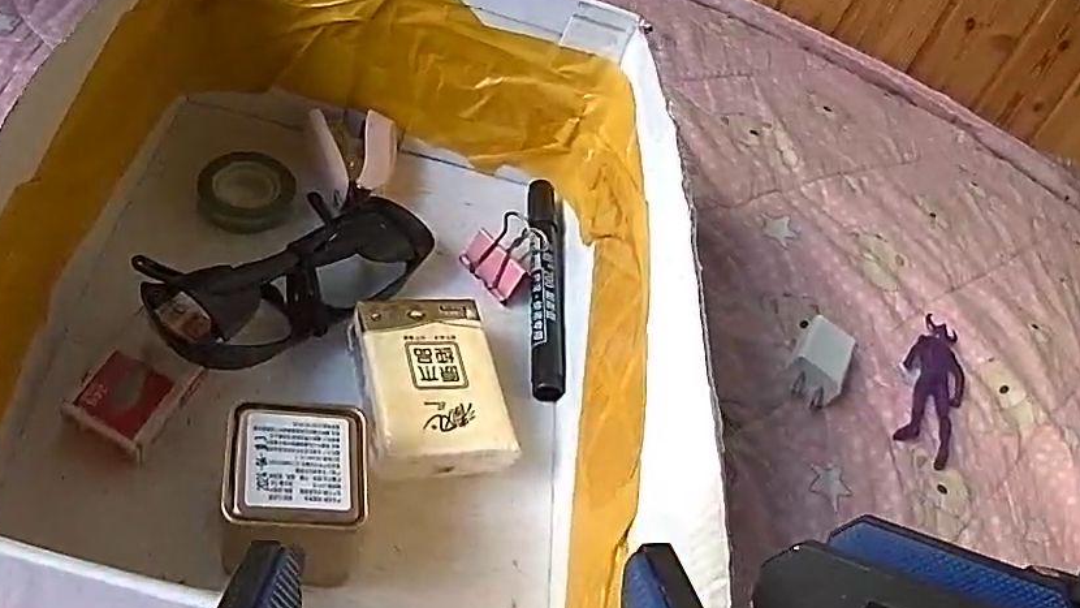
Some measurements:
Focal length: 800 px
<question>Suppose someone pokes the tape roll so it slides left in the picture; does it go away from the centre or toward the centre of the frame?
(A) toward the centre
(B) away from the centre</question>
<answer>(B)</answer>
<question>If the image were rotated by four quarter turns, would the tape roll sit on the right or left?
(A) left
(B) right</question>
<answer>(A)</answer>
